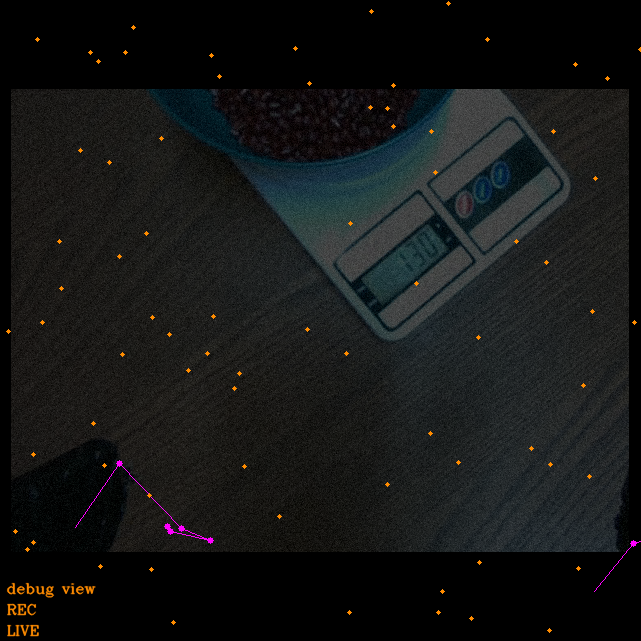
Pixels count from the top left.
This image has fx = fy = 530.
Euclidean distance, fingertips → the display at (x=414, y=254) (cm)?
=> 22.8
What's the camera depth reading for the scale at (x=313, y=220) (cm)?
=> 30.9
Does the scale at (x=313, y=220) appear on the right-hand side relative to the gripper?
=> no
